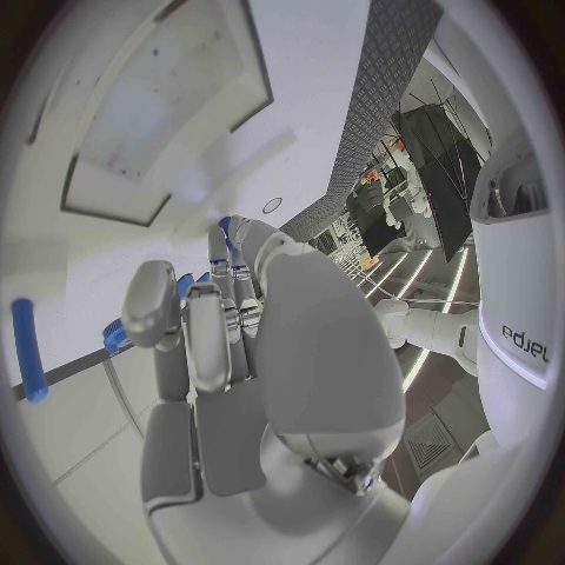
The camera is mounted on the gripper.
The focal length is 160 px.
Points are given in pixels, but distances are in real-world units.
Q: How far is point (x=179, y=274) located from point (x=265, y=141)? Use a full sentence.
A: Point (x=265, y=141) lies at a distance from point (x=179, y=274) of about 13.7 centimetres.
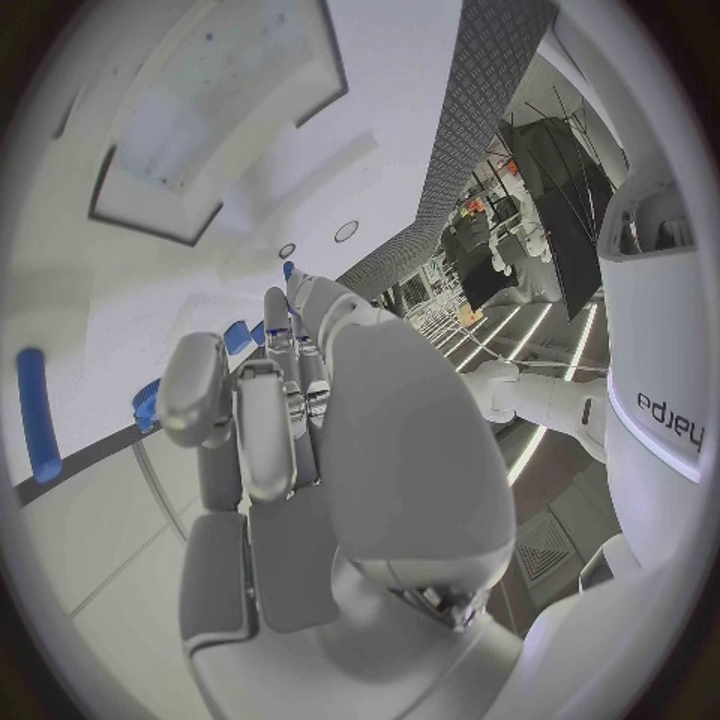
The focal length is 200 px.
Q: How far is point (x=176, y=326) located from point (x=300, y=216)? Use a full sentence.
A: Point (x=300, y=216) lies at a distance from point (x=176, y=326) of about 10.2 centimetres.
